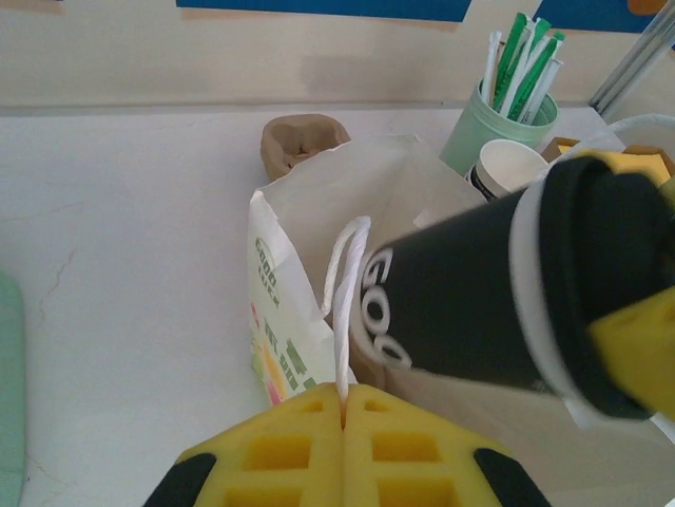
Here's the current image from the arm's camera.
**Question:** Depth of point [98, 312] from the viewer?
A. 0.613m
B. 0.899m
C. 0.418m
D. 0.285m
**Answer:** C

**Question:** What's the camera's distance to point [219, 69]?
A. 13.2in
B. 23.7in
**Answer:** B

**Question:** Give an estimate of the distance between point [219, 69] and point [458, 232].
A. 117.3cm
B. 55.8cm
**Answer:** B

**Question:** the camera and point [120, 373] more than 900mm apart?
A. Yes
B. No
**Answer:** B

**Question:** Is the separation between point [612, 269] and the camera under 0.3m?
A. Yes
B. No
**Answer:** A

